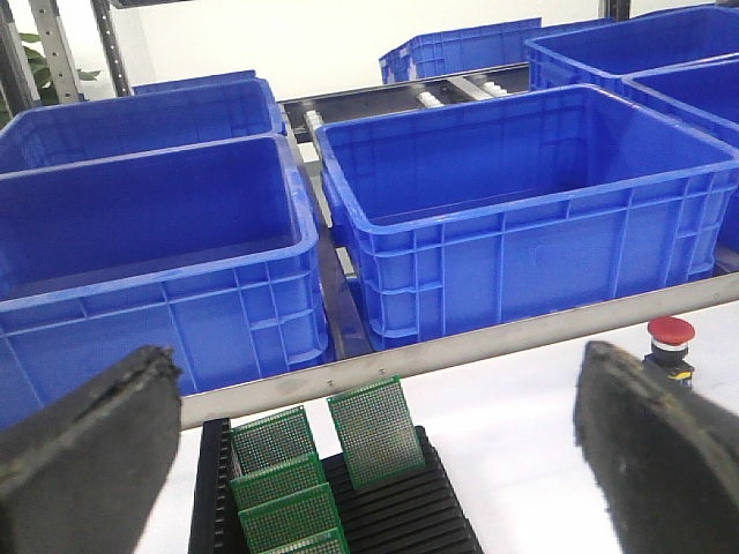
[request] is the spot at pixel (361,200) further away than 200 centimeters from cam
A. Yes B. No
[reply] B
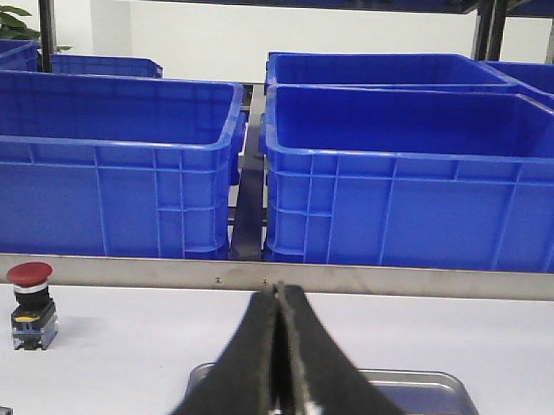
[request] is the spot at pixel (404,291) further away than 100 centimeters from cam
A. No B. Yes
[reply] A
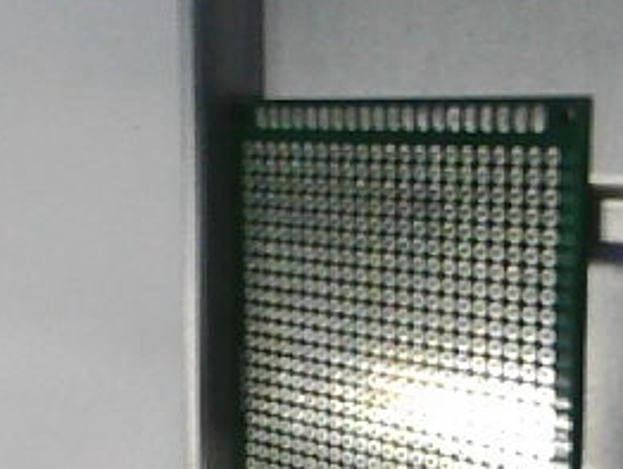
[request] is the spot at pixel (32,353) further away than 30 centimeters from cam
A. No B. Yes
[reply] A
